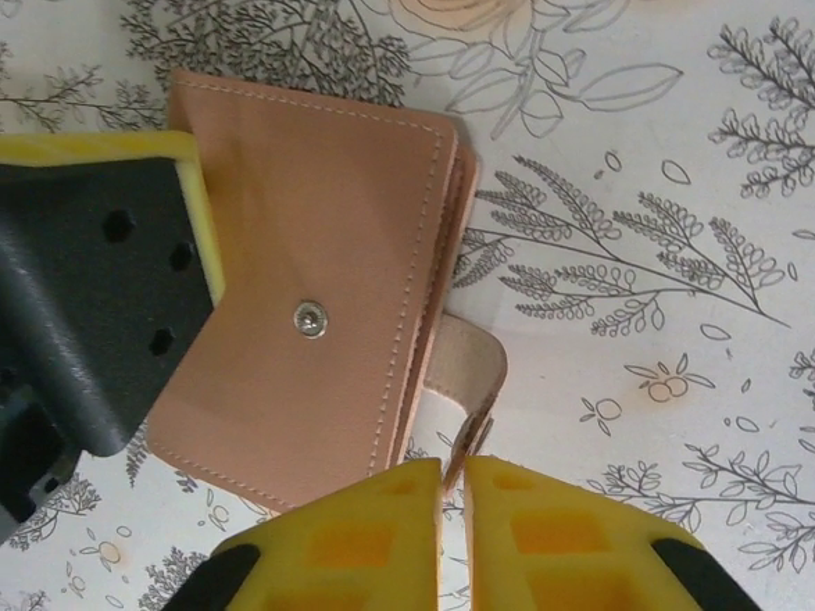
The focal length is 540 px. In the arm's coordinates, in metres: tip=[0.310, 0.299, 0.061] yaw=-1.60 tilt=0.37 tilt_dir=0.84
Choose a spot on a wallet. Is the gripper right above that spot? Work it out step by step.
Wallet: pixel (339, 197)
Where the gripper would land: (501, 386)
Gap right in the picture: about -0.035 m
Gap up in the picture: about 0.047 m
Picture right, in the arm's axes = (cos(yaw), sin(yaw)) = (cos(-1.60), sin(-1.60)) = (-0.029, -1.000)
Picture up, in the arm's axes = (-sin(yaw), cos(yaw)) = (1.000, -0.029)
Move = gap right * picture right + gap up * picture up = -0.035 * (-0.029, -1.000) + 0.047 * (1.000, -0.029) = (0.048, 0.034) m
Goal = tip + move = (0.310, 0.299) + (0.048, 0.034) = (0.358, 0.333) m
Distance to move = sqrt(0.048^2 + 0.034^2) = 0.059 m
Lined up (within 0.02 m)? 0.059 >= 0.02, so no
